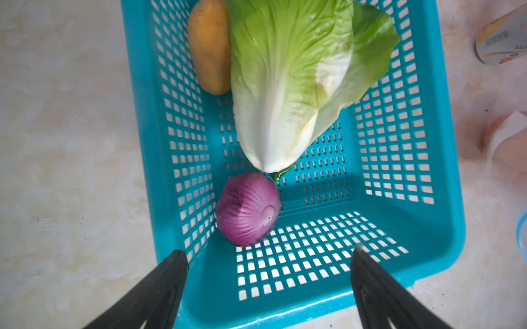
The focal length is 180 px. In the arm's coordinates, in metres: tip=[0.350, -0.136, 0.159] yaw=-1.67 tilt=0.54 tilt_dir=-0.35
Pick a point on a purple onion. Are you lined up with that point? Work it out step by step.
Purple onion: at (248, 209)
Where the gripper would land: (251, 217)
Offset right in the image ≈ -0.003 m
Offset up in the image ≈ 0.008 m
Image right, in the arm's axes = (cos(yaw), sin(yaw)) = (cos(-1.67), sin(-1.67)) = (-0.099, -0.995)
Image up, in the arm's axes = (-sin(yaw), cos(yaw)) = (0.995, -0.099)
Move = offset right × image right + offset up × image up = -0.003 × (-0.099, -0.995) + 0.008 × (0.995, -0.099) = (0.008, 0.002) m
Goal = tip + move = (0.350, -0.136) + (0.008, 0.002) = (0.358, -0.134) m
Length of the move = √(0.008² + 0.002²) = 0.008 m
Lined up (within 0.02 m)? 0.008 < 0.02, so yes
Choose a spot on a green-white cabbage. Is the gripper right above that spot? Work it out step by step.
Green-white cabbage: at (287, 85)
Where the gripper would land: (251, 217)
Offset right in the image ≈ 0.028 m
Offset up in the image ≈ 0.110 m
Image right, in the arm's axes = (cos(yaw), sin(yaw)) = (cos(-1.67), sin(-1.67)) = (-0.099, -0.995)
Image up, in the arm's axes = (-sin(yaw), cos(yaw)) = (0.995, -0.099)
Move = offset right × image right + offset up × image up = 0.028 × (-0.099, -0.995) + 0.110 × (0.995, -0.099) = (0.107, -0.039) m
Goal = tip + move = (0.350, -0.136) + (0.107, -0.039) = (0.457, -0.175) m
Length of the move = √(0.107² + (-0.039)²) = 0.114 m
Lined up (within 0.02 m)? 0.114 ≥ 0.02, so no
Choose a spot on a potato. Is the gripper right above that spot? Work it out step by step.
Potato: at (210, 45)
Where the gripper would land: (251, 217)
Offset right in the image ≈ -0.041 m
Offset up in the image ≈ 0.159 m
Image right, in the arm's axes = (cos(yaw), sin(yaw)) = (cos(-1.67), sin(-1.67)) = (-0.099, -0.995)
Image up, in the arm's axes = (-sin(yaw), cos(yaw)) = (0.995, -0.099)
Move = offset right × image right + offset up × image up = -0.041 × (-0.099, -0.995) + 0.159 × (0.995, -0.099) = (0.162, 0.025) m
Goal = tip + move = (0.350, -0.136) + (0.162, 0.025) = (0.512, -0.111) m
Length of the move = √(0.162² + 0.025²) = 0.164 m
Lined up (within 0.02 m)? 0.164 ≥ 0.02, so no
